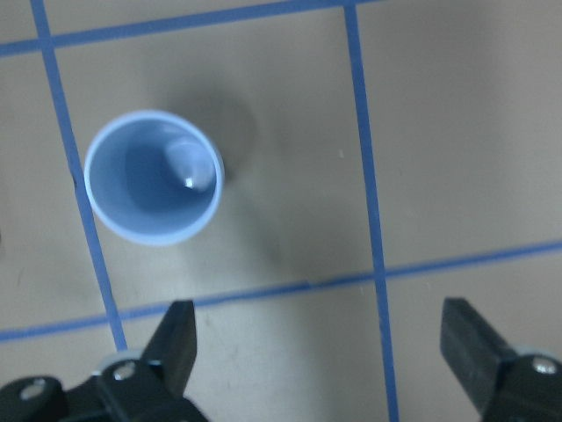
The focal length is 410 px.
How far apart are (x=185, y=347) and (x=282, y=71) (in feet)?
0.833

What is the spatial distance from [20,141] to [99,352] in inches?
7.58

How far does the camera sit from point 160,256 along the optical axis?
0.354 metres

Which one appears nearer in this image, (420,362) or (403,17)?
(403,17)

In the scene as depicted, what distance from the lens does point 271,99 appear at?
1.097ft

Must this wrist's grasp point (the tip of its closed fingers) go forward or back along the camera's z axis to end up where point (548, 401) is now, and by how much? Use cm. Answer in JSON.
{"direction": "back", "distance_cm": 7.3}

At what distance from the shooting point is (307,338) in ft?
1.234

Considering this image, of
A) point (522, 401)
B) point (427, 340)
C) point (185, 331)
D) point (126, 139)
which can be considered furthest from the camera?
point (427, 340)

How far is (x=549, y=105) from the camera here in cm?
34.9

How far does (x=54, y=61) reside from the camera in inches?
12.57

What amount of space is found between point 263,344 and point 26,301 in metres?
0.210

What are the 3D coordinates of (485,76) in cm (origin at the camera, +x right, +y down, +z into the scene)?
(16.4, -11.1, 34.0)

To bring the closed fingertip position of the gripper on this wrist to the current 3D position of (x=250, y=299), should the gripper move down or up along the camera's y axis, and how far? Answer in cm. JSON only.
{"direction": "down", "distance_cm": 4.1}

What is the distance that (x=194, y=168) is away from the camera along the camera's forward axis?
341 millimetres

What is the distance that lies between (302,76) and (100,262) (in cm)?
23.2

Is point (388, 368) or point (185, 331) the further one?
point (388, 368)

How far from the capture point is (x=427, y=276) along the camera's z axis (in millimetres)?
371

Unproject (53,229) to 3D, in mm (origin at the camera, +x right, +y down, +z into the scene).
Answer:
(-197, 16, 344)

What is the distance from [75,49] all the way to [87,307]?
21.4 cm

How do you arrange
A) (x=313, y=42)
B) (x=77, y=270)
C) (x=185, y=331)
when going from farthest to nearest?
(x=77, y=270) → (x=313, y=42) → (x=185, y=331)

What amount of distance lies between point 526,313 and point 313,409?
22.1cm

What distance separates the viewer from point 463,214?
1.189 feet

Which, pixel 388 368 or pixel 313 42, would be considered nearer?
pixel 313 42

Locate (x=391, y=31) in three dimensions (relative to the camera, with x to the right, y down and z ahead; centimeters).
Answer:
(8.3, -14.3, 32.9)

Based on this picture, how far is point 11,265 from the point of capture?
34.7 centimetres

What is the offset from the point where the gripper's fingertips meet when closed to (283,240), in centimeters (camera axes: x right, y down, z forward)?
(-1.6, -1.2, 19.8)

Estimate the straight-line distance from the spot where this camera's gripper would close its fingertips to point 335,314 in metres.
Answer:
0.223
